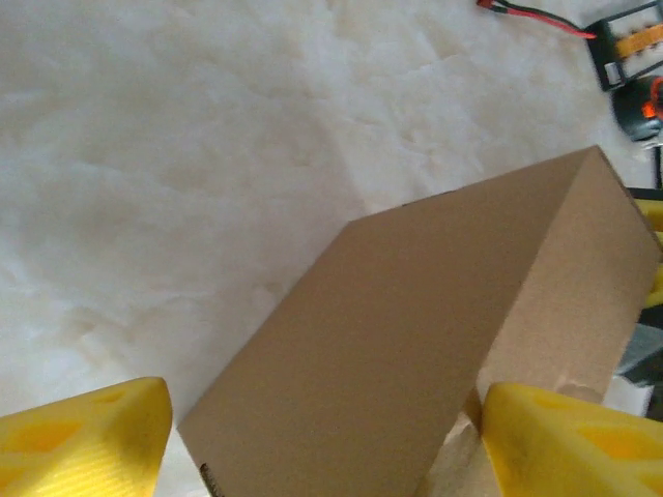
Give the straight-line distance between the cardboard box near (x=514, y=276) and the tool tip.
Roughly 58 millimetres

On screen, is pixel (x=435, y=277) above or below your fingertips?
Above

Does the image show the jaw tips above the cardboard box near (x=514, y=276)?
No

